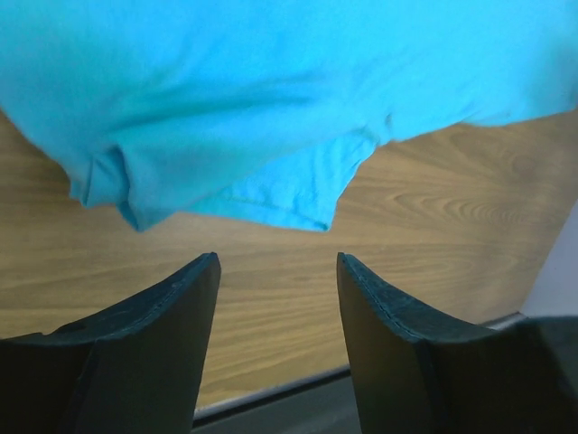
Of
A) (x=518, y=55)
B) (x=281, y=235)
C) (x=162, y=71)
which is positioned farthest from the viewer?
(x=518, y=55)

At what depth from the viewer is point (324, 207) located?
25.0 cm

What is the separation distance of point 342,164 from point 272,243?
0.074m

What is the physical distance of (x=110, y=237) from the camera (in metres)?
0.178

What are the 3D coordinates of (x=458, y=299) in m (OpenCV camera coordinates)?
(0.234, 0.109, 0.493)

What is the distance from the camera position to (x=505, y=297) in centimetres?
62.4

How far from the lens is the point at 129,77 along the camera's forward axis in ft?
0.491

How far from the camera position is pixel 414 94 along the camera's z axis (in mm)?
268

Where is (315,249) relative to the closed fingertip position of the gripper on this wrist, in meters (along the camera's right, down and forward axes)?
(0.024, 0.005, 0.123)

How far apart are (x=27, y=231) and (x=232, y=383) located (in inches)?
7.31

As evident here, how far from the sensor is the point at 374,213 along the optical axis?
0.300 metres

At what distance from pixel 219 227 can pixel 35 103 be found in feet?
0.355

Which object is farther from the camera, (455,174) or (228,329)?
(455,174)

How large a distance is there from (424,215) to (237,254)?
208 mm

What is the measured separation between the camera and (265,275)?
0.252 metres

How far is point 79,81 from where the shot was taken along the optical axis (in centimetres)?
14.0

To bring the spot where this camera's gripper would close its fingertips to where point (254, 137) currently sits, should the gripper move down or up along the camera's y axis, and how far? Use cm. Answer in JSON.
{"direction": "up", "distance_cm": 5.8}

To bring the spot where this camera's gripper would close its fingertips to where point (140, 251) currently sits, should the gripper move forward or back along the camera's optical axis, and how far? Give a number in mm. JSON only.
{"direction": "forward", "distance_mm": 41}

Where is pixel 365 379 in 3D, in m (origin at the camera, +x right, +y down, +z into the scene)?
(0.024, 0.052, 0.116)

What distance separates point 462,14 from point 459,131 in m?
0.101

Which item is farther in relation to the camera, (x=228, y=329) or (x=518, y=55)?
(x=518, y=55)

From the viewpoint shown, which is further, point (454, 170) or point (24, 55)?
point (454, 170)

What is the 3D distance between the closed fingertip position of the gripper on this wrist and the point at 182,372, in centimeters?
5.7

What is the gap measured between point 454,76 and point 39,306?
1.073 feet

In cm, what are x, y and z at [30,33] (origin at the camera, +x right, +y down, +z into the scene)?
(-9.4, -6.8, 12.6)

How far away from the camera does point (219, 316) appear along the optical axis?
0.241 m

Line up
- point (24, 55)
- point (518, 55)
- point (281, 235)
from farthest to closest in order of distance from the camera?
point (518, 55)
point (281, 235)
point (24, 55)
